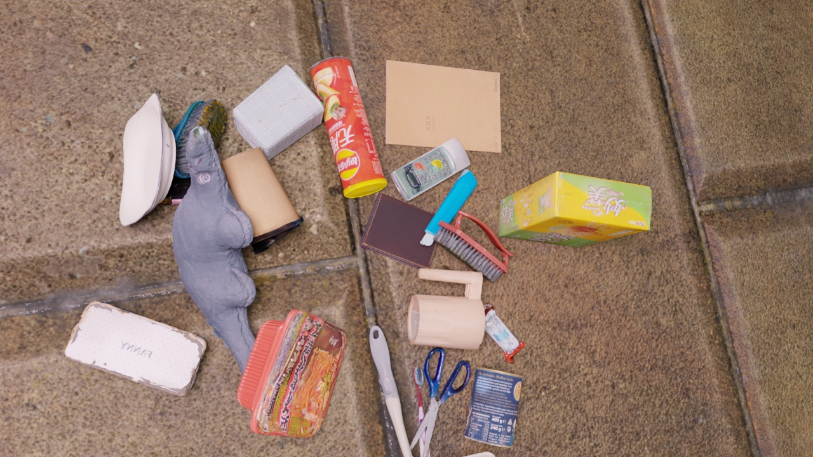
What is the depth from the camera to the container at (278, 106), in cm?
89.6
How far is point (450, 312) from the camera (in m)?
0.87
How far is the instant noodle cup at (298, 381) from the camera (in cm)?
81.4
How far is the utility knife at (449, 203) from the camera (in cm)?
96.7
